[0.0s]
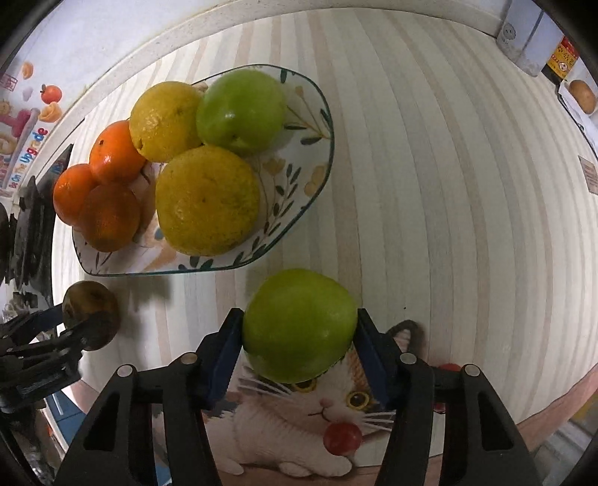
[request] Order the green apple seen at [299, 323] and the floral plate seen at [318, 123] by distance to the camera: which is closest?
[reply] green apple
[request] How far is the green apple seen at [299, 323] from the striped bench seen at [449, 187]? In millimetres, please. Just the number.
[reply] 130
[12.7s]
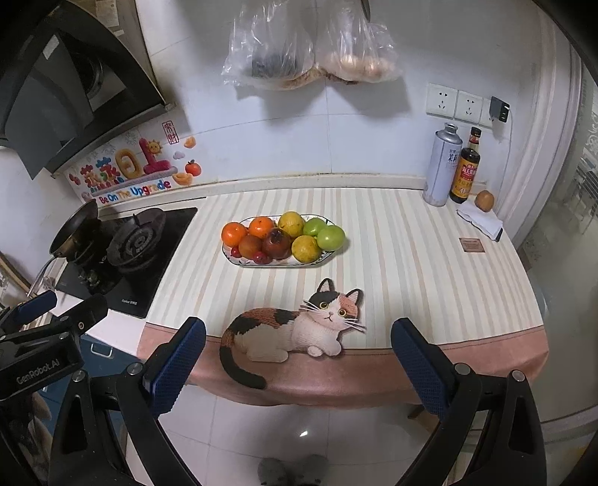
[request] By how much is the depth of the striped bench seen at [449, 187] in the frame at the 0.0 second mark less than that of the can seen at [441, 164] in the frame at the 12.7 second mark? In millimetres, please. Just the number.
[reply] 359
